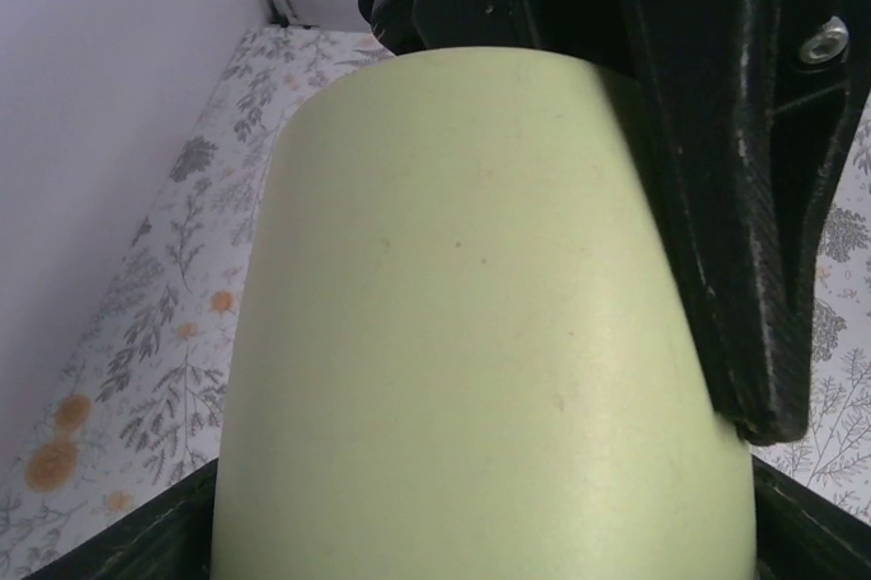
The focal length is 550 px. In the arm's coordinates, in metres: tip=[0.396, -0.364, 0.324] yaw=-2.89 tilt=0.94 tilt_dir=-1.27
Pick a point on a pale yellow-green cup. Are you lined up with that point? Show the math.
Pale yellow-green cup: at (478, 342)
Spot straight below the gripper: (482, 486)
Error right in the image ~ 0.002 m
Error up in the image ~ 0.009 m
Image right, in the arm's axes = (cos(yaw), sin(yaw)) = (cos(-2.89), sin(-2.89)) = (-0.969, -0.249)
Image up, in the arm's axes = (-sin(yaw), cos(yaw)) = (0.249, -0.969)
Move = error right * image right + error up * image up = 0.002 * (-0.969, -0.249) + 0.009 * (0.249, -0.969) = (0.000, -0.009) m
Target = tip + move = (0.396, -0.364) + (0.000, -0.009) = (0.396, -0.373) m
Length of the move = sqrt(0.000**2 + (-0.009)**2) = 0.009 m
Lined up (within 0.02 m)? 0.009 < 0.02, so yes
